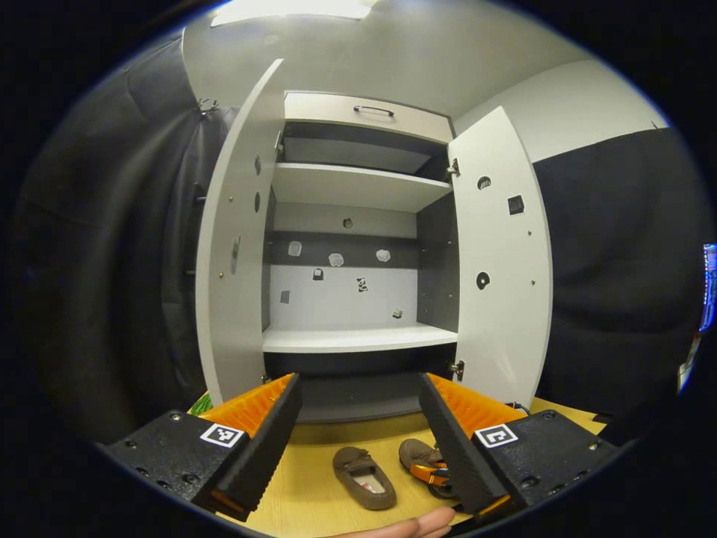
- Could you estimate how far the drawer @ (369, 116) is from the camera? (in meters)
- 0.521 m
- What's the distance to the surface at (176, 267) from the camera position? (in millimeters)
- 645 mm
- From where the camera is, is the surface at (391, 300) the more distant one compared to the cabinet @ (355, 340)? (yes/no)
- Yes
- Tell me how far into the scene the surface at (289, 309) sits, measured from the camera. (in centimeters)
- 70.5 cm
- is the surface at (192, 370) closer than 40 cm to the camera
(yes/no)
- No
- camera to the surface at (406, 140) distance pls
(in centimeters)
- 57.8 cm
